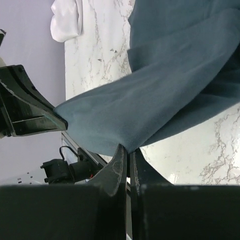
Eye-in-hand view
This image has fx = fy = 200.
Measured from the camera, pixel x=69, y=66 is 72.0 centimeters away.
Pixel x=105, y=68 sits 50.9 centimeters from the camera.
Pixel x=158, y=122 has a depth from the camera of 14.3 centimeters.
Relative to the camera, pixel x=143, y=35 sits at a depth of 35.3 centimeters.
Taking pixel x=203, y=71 as the reference, pixel x=29, y=150 is farther away by 66.4 centimeters.
The distance between the lens and pixel x=217, y=60 is 20.2 centimeters.
